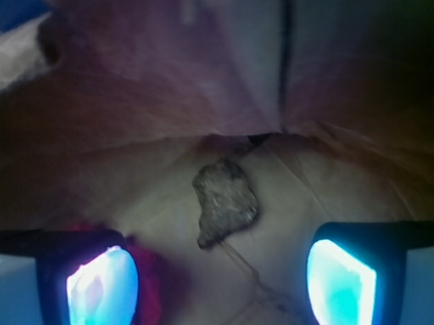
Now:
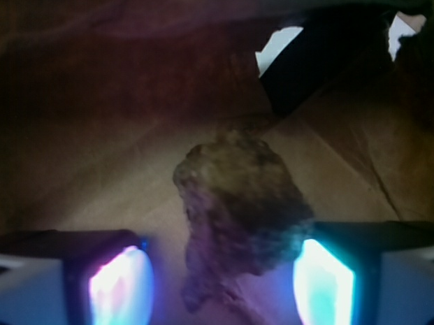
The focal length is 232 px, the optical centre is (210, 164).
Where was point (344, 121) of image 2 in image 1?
[290, 151]
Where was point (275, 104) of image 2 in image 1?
[251, 139]
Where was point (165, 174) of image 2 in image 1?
[188, 179]
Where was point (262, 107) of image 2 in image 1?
[244, 141]
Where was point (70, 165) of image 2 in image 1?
[139, 174]
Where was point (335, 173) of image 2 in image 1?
[285, 180]
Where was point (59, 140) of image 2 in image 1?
[133, 162]
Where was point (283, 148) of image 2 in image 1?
[255, 165]
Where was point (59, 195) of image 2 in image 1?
[132, 190]
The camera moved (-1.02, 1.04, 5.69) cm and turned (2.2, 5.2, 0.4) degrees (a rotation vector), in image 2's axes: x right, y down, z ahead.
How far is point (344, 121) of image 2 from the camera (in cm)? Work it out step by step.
Match in image 1: (290, 151)
Lens distortion: too large to triangulate
Depth by eye ≈ 7.0 cm
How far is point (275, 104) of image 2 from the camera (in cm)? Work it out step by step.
Match in image 1: (251, 139)
Lens distortion: small
Corrected for the turn = (251, 139) rotated by (-2.2, -5.2, -0.4) degrees = (229, 148)
Disparity in x = 229 - 275 = -46 px
Pixels from centre = 229 - 210 = 19 px
Depth = (focal length * move right - pixels from centre * move ahead) / disparity = (232 * (-1.02) - 19 * 5.69) / (-46) = (-236.64 - 108.11) / (-46) = -344.75 / (-46) = 7.5 cm
